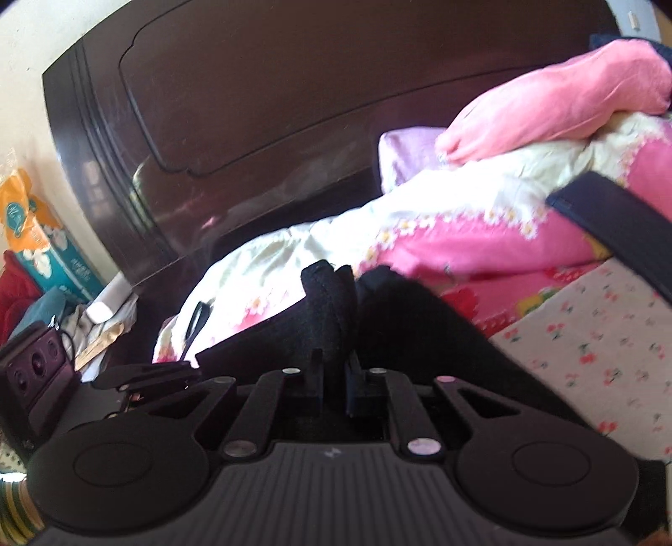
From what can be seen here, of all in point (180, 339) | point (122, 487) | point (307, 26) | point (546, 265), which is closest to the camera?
point (122, 487)

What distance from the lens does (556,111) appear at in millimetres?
292

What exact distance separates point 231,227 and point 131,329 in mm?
275

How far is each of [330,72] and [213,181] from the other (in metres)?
0.29

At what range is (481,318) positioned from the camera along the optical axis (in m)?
0.23

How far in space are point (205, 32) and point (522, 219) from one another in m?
0.58

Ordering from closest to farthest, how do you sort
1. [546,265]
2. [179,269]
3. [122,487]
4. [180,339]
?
1. [122,487]
2. [546,265]
3. [180,339]
4. [179,269]

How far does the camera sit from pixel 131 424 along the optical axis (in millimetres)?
54

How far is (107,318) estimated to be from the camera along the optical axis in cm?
50.3

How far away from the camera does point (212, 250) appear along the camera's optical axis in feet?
1.89

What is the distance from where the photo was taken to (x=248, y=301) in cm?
34.7

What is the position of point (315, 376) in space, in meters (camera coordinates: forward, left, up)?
(0.101, 0.006, -0.031)

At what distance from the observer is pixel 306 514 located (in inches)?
1.55

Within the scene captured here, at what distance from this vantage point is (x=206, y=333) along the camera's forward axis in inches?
13.04

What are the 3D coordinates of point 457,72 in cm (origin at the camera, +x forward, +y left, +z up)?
(49.1, -24.9, 42.8)

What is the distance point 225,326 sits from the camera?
12.89 inches

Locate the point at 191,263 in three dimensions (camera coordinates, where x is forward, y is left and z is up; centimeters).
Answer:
(57.3, 28.1, 4.1)

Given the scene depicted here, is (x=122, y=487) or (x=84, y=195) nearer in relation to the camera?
(x=122, y=487)

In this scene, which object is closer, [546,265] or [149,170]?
[546,265]

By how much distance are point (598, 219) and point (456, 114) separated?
0.38m

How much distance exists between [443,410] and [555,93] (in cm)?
43.7

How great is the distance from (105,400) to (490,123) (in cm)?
47.8

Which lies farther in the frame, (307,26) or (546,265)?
(307,26)
